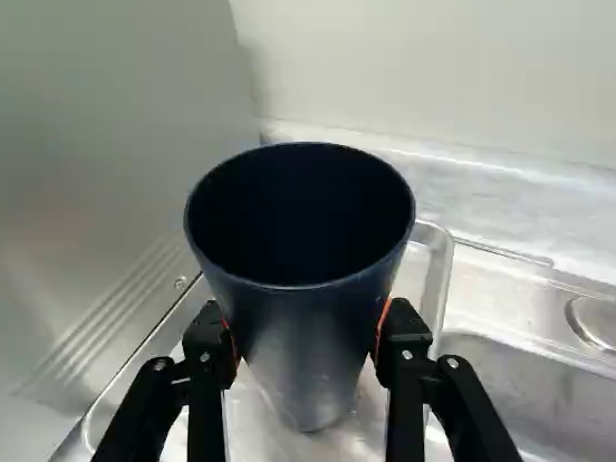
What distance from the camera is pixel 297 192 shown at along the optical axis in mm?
124

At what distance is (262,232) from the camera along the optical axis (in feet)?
0.425

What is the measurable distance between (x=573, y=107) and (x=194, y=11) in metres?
0.323

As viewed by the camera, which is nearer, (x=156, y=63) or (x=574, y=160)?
(x=156, y=63)

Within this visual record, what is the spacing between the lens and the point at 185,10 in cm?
19.1

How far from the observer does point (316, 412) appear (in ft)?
0.450

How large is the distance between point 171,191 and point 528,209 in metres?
0.351

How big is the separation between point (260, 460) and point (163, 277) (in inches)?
6.55

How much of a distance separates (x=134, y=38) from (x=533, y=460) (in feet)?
1.320

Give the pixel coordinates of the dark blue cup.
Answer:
(310,375)

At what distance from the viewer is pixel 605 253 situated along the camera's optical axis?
0.275 metres

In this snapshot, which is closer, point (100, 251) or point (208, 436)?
point (208, 436)

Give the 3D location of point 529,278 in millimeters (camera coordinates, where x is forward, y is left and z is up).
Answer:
(285, -238, -51)

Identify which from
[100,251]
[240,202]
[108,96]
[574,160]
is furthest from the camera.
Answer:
[574,160]

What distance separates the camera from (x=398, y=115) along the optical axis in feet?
0.992

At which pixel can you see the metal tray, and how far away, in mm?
(441, 279), 263 mm

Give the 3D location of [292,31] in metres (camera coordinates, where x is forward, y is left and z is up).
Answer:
(0.289, 0.016, 0.212)

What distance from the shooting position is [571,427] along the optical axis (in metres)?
0.204

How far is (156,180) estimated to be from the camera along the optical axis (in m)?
0.203
